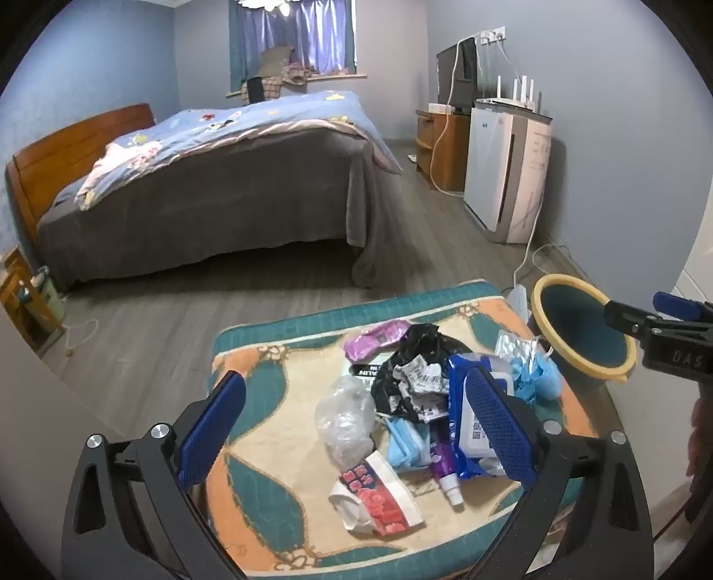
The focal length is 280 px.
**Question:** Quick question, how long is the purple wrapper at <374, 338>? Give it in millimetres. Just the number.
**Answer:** 99

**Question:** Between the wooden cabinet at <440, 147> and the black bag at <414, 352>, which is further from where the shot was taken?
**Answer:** wooden cabinet

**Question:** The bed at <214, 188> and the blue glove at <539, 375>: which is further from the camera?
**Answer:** bed

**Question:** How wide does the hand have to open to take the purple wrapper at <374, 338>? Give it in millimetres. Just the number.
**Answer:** 39

